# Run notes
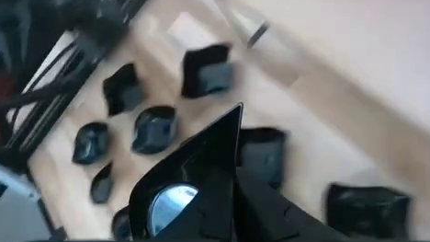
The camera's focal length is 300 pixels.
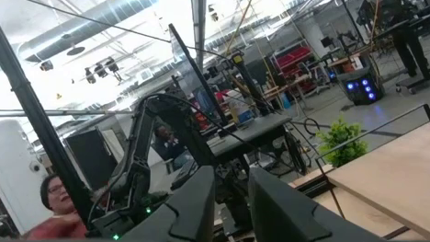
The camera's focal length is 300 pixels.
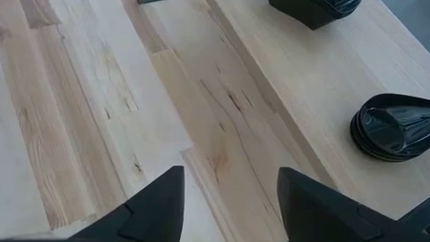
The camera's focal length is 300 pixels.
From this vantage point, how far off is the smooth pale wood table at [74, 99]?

~35.7 cm

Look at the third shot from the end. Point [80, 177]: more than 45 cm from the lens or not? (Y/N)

Y

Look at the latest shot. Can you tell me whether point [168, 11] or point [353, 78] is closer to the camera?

Point [353, 78]

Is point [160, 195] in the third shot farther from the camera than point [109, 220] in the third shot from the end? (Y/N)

N

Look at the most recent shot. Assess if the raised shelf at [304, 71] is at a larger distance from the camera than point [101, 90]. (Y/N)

N

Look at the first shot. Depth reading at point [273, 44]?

~47.4 cm

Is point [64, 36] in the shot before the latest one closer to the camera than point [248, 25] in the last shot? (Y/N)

N

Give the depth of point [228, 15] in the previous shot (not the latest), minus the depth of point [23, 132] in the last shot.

403.0 cm

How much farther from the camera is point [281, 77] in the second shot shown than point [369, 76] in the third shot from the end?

435.4 cm

